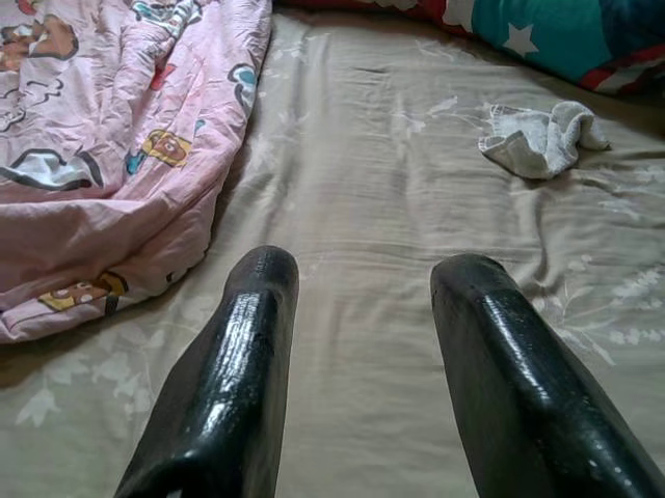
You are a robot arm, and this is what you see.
Question: Say whether point (498, 19) is located less than 50 cm from the camera that shot this. Return a boolean.
Answer: false

Question: Say whether point (62, 350) is located less than 80 cm from the camera that shot this. Return a boolean.
Answer: true

Question: Say whether point (43, 153) is located less than 100 cm from the camera that shot this. Return a boolean.
Answer: true

Question: Say whether point (357, 387) is located less than 70 cm from the camera that shot this. Return a boolean.
Answer: true

Question: Say whether point (92, 282) is located less than 20 cm from the camera that shot this. Return a boolean.
Answer: false

